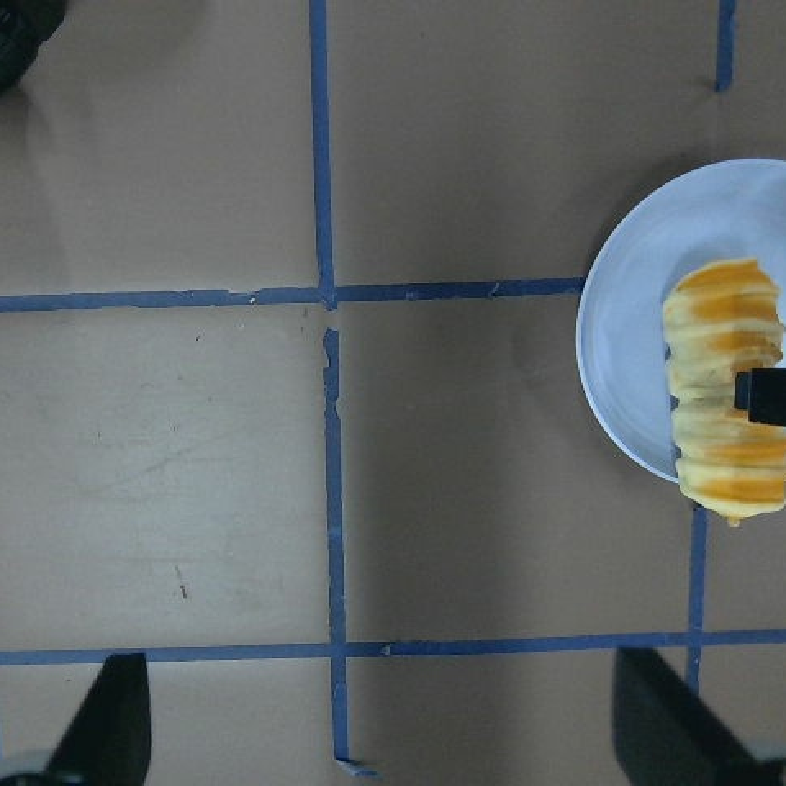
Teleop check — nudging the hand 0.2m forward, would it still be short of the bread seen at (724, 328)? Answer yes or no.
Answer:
yes
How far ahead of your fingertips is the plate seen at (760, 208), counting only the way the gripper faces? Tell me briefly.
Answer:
Roughly 0.323m ahead of the tips.
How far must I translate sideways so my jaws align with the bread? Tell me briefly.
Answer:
0.219m right, roughly.
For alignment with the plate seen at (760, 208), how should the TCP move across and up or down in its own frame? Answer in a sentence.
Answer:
Go 0.257m right and 0.137m up.
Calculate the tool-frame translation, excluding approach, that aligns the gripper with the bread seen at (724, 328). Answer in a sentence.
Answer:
Move the gripper 0.219m right and 0.065m up.
